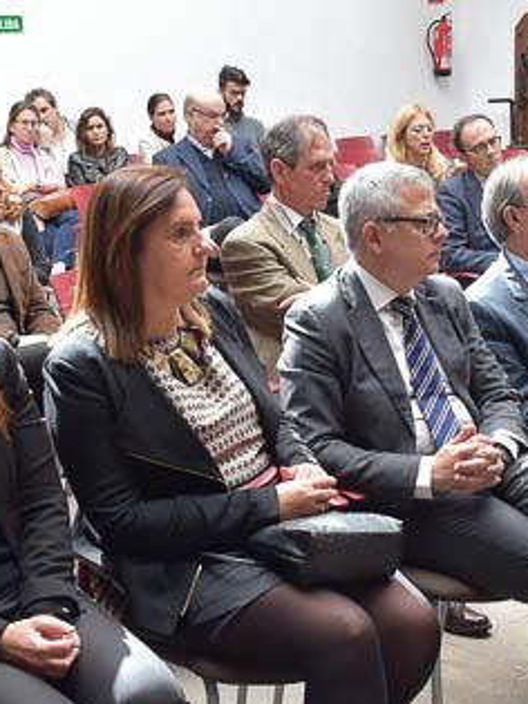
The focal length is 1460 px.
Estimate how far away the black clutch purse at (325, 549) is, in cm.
256.4
